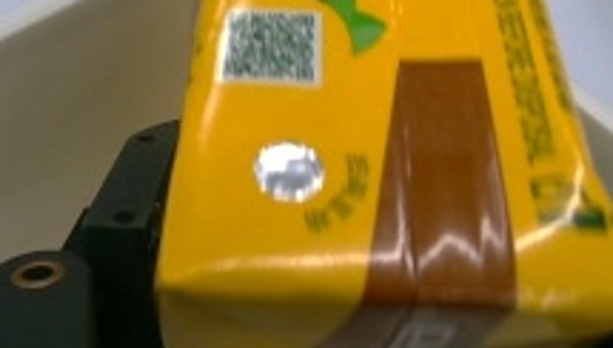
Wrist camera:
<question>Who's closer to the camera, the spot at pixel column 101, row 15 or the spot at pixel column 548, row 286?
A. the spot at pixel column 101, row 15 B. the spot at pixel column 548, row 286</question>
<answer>B</answer>
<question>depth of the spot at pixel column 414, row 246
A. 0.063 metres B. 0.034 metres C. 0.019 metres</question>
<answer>A</answer>
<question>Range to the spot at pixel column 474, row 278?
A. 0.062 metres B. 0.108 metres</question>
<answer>A</answer>
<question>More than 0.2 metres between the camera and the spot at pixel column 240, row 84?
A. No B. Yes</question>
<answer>A</answer>
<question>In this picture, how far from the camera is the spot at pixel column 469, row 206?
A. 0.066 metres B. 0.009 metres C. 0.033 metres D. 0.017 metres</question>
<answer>A</answer>
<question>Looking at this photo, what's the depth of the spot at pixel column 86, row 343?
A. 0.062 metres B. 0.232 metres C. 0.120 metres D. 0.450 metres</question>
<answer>A</answer>
